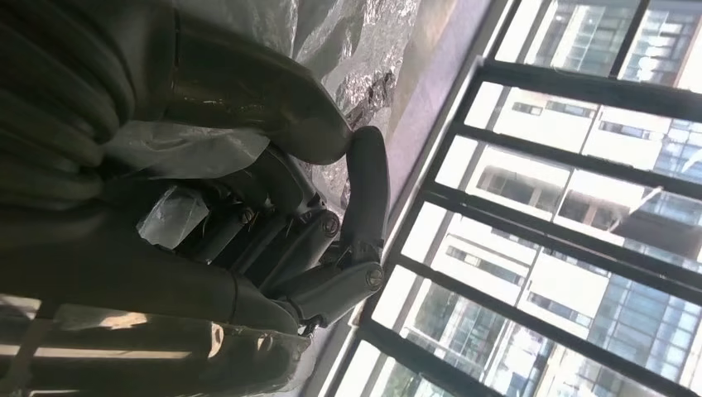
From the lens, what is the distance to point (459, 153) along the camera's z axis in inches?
106.73

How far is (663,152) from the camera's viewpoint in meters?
2.15

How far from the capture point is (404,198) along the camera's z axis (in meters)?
2.44

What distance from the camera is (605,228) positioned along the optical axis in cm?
218.0

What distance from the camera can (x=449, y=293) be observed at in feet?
7.98

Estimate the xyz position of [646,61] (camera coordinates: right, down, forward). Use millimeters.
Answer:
(1981, -949, 2359)

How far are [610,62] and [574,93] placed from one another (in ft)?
1.14

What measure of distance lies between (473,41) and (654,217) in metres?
1.64

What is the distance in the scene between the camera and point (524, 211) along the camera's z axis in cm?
239.5

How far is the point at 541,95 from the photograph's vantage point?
257.8 cm

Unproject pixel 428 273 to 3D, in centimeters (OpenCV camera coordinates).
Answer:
(55.5, 49.6, 251.8)

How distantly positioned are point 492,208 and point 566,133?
718 mm

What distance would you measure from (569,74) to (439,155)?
1018 mm

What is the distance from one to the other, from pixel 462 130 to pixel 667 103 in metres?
1.22

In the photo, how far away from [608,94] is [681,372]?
1658 millimetres

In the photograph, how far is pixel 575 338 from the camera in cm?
205.7

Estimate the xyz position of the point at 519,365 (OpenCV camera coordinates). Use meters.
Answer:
(1.022, 0.977, 2.130)

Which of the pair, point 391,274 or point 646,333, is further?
point 391,274

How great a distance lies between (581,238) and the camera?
2.21m

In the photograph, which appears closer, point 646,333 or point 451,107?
point 646,333
